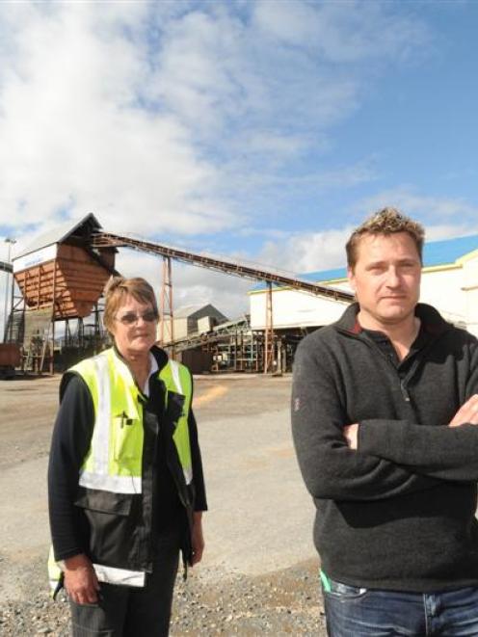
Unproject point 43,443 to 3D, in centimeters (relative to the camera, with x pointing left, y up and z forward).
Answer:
(360, -231, 930)

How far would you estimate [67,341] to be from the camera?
37.8m

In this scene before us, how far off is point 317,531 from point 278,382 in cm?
2480

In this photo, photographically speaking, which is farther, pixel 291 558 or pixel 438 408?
pixel 291 558

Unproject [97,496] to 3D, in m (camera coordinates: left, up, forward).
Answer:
(0.55, -0.70, 1.98)

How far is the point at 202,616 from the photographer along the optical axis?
3.27 m

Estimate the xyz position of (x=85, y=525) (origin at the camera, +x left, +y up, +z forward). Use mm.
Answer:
(611, -823, 2004)

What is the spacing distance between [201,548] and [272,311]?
35648 millimetres

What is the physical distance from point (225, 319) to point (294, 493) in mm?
50468

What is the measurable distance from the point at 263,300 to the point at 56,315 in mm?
15662

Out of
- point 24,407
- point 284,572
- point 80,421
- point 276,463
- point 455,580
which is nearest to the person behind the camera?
point 455,580

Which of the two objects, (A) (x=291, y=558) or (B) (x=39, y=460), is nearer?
(A) (x=291, y=558)

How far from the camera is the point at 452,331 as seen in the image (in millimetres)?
1800

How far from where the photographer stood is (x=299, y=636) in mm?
2979

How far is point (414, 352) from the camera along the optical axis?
5.61 ft

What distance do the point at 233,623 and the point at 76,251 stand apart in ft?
111

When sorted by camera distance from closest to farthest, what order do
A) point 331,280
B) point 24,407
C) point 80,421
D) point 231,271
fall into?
point 80,421 → point 24,407 → point 231,271 → point 331,280

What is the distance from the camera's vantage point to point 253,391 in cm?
2022

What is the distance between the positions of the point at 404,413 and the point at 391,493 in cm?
26

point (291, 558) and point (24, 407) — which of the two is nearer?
point (291, 558)

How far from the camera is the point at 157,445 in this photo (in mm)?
2137

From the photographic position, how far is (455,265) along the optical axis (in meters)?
31.3

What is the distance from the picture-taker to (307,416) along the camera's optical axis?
1693mm
